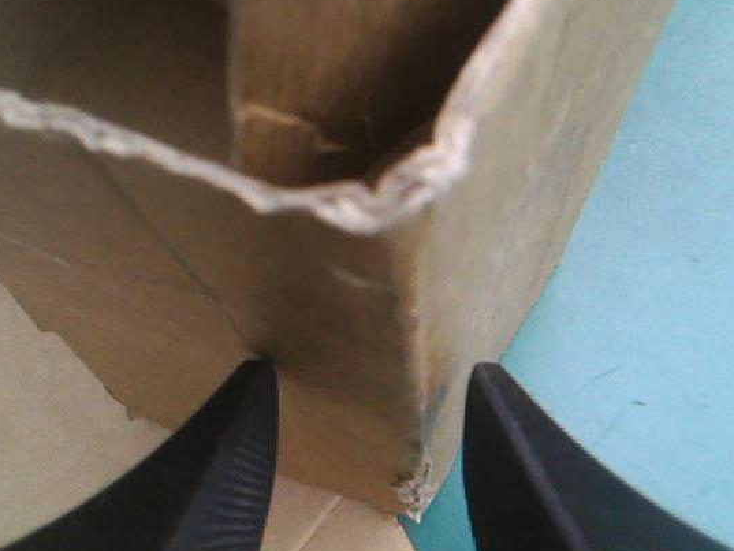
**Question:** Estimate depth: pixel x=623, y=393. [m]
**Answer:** Somewhere near 0.229 m.

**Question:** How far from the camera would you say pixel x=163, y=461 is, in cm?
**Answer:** It's roughly 8.6 cm from the lens.

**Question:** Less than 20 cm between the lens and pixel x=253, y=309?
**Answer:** yes

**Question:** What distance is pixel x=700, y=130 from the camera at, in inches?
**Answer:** Maybe 10.2 in.

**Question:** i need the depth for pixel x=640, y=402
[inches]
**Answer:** Pixel x=640, y=402 sits about 9.0 in away.

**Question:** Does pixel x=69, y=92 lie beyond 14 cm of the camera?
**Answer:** yes

